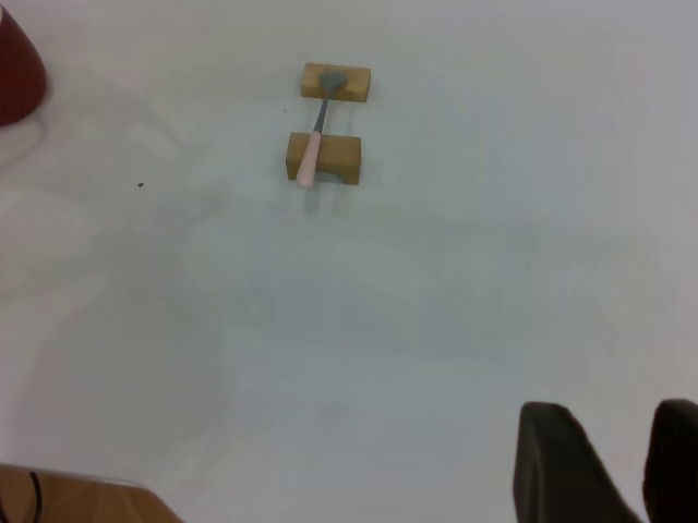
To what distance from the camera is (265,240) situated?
1.589ft

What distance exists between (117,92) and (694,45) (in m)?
0.492

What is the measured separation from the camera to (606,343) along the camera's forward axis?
1.477 ft

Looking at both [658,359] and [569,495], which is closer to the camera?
[569,495]

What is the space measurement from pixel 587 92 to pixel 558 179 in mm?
94

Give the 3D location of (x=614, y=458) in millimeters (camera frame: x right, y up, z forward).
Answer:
(168, -119, 415)

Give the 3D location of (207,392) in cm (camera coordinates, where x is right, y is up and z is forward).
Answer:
(-8.8, -8.2, 43.2)

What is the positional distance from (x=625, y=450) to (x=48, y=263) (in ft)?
1.333

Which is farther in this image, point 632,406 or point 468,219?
point 468,219

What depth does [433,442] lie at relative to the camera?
41.8cm

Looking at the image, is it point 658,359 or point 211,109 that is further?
point 211,109

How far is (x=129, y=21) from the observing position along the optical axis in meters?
0.584

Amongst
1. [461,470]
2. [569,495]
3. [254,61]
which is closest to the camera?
[569,495]

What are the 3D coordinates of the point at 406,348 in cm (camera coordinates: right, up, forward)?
(4.3, -5.5, 44.7)

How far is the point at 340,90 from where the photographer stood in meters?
0.537

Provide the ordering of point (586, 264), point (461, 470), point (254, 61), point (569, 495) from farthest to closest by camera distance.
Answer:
point (254, 61) > point (586, 264) > point (461, 470) > point (569, 495)

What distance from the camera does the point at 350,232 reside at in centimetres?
48.8

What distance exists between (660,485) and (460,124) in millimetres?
439

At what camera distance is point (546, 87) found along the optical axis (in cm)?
55.4

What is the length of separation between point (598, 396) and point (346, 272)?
18.6 centimetres

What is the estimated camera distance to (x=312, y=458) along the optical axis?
413 millimetres

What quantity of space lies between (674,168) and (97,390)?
1.481 feet

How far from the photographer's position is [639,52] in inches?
22.57
